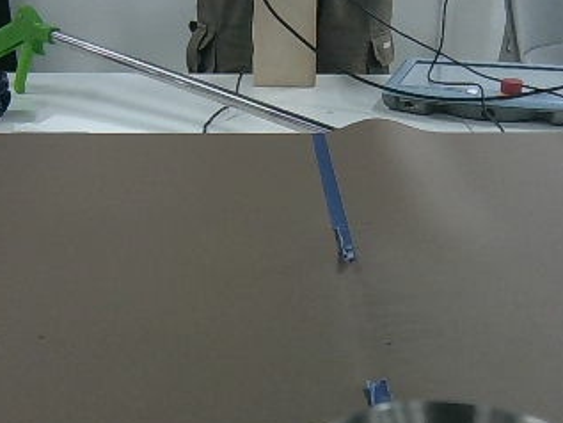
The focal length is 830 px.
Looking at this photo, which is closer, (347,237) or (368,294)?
(368,294)

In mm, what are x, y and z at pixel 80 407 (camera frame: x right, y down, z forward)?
(-78, 77, 322)

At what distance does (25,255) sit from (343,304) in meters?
0.179

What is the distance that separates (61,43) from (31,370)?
2.895 feet

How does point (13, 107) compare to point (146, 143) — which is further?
point (13, 107)

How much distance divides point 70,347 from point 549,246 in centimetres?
26.8

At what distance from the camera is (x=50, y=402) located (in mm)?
324

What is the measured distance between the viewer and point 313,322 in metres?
0.384

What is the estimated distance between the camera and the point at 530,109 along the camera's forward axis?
3.548 ft

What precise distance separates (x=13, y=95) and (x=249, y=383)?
0.968 m

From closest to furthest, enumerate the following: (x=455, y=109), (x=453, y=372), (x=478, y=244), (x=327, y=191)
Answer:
(x=453, y=372) → (x=478, y=244) → (x=327, y=191) → (x=455, y=109)

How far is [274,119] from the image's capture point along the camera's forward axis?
96.7cm

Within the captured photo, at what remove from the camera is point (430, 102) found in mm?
1097

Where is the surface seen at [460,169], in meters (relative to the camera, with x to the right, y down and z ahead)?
(0.128, -0.030, 0.589)

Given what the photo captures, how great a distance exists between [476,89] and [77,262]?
2.588 feet

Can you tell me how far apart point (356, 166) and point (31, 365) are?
12.02 inches

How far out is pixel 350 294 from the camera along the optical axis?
1.341 ft

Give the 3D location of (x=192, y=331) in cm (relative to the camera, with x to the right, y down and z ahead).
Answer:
(-4.0, 5.5, 37.6)

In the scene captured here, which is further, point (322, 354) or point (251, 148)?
point (251, 148)

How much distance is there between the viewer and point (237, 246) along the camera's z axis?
1.524ft

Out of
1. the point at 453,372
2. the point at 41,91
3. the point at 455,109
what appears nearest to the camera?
the point at 453,372

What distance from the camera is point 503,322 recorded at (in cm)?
38.2

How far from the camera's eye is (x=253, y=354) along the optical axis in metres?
0.357
